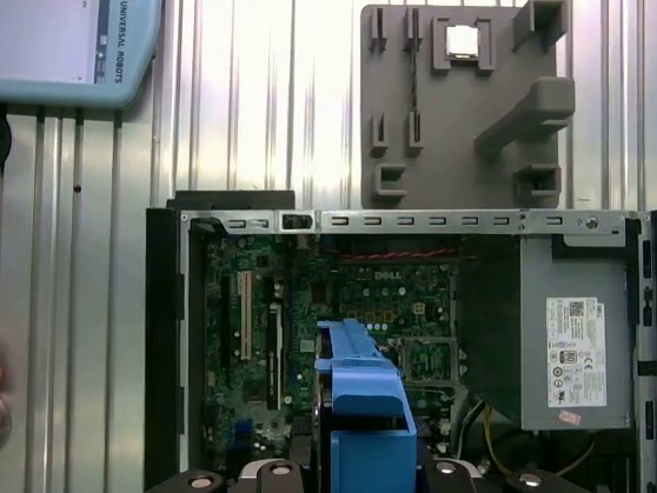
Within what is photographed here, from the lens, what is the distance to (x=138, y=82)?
1.496 ft

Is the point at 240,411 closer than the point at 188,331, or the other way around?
the point at 188,331

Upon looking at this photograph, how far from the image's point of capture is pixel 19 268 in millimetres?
474

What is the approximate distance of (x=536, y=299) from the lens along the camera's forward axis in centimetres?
33.1

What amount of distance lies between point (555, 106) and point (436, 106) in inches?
6.13

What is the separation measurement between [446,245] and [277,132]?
243 millimetres

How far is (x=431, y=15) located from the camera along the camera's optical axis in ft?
1.620

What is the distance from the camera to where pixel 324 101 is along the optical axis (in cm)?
49.5

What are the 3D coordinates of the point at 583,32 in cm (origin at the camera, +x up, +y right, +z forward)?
(23.4, 27.8, 51.3)

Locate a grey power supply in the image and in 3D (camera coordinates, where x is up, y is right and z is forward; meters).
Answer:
(568, 324), at (-0.055, 0.170, 0.330)

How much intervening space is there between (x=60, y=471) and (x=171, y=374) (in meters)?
0.273

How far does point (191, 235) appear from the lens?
32.5 centimetres

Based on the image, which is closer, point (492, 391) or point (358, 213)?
point (358, 213)

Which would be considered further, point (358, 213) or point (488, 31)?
point (488, 31)

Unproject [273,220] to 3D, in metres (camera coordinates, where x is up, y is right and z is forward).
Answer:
(0.017, -0.036, 0.311)

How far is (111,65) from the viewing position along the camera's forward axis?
451 mm

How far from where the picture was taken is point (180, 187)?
0.484 meters

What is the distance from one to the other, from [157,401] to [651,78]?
1.921 ft
